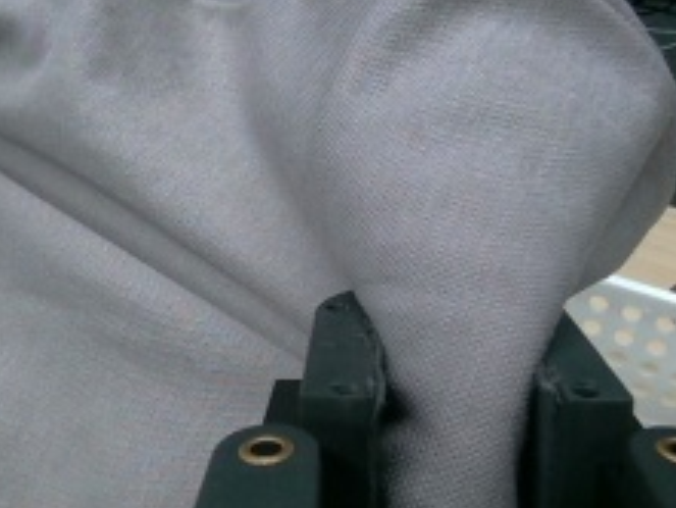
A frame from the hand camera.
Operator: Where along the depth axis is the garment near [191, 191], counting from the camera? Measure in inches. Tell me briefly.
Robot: About 4.8 inches from the camera.
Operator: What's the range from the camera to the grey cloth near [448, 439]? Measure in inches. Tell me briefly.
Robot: About 3.2 inches.
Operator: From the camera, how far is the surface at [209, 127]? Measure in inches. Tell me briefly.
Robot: 5.2 inches, roughly.
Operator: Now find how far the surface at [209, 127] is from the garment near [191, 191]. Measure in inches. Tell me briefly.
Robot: Around 0.6 inches, point to point.
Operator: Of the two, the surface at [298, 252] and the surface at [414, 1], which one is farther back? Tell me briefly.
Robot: My answer is the surface at [298, 252].
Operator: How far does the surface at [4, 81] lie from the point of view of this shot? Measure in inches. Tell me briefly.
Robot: 5.8 inches or so.
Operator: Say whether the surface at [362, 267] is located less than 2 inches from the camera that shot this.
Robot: Nope
